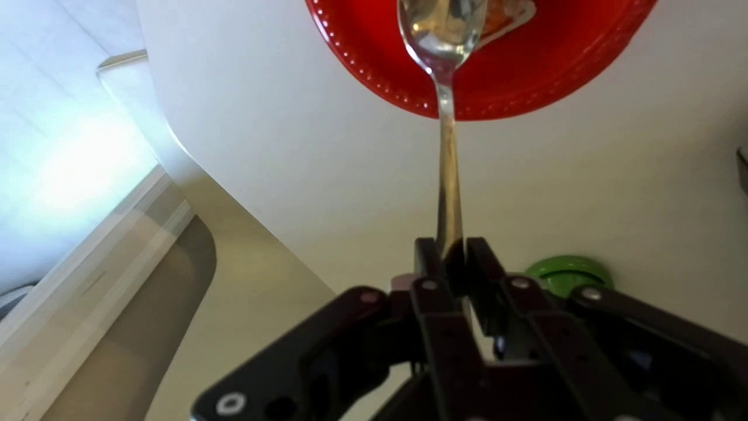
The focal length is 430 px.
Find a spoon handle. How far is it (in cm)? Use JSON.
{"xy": [450, 209], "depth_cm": 15.9}
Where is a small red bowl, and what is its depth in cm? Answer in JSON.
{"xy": [536, 65], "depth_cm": 20.2}
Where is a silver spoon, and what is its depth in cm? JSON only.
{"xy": [440, 22], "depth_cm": 17.0}
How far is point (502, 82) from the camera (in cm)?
20.7
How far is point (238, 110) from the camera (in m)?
0.29
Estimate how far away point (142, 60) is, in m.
0.56
